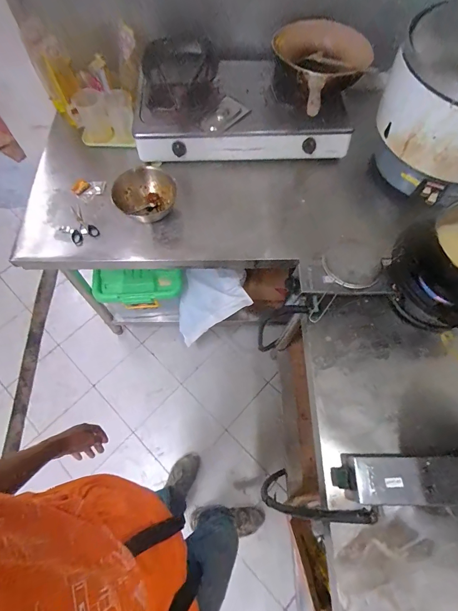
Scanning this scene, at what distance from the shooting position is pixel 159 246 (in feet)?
3.192

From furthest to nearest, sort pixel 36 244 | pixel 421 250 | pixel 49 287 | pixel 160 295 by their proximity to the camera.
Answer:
pixel 49 287, pixel 160 295, pixel 36 244, pixel 421 250

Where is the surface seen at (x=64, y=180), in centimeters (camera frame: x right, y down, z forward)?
(-53.7, -40.8, 103.1)

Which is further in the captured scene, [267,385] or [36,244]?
[267,385]

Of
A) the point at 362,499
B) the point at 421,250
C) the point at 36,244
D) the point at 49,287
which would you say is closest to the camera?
the point at 362,499

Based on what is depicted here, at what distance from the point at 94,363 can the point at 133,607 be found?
1.369 m

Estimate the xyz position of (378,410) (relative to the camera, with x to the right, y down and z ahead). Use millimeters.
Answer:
(360, 253, 759)

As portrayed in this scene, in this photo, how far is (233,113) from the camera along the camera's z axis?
39.58 inches

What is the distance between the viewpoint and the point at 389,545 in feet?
2.146

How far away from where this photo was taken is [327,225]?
1.080m

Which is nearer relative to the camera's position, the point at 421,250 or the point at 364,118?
the point at 421,250

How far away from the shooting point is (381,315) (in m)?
0.833

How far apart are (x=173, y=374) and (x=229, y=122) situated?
1121 millimetres

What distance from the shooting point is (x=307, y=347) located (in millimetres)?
794

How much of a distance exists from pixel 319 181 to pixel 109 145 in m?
0.736

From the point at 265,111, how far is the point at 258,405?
3.841ft

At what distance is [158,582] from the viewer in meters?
0.425

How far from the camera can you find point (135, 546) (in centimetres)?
41.5

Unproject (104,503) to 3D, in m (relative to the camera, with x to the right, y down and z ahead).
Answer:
(-0.184, 0.292, 0.467)

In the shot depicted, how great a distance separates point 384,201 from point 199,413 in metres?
1.166

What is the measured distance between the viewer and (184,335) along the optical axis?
138.1 cm

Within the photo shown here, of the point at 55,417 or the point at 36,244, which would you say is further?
the point at 55,417

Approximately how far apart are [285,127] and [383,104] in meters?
0.286
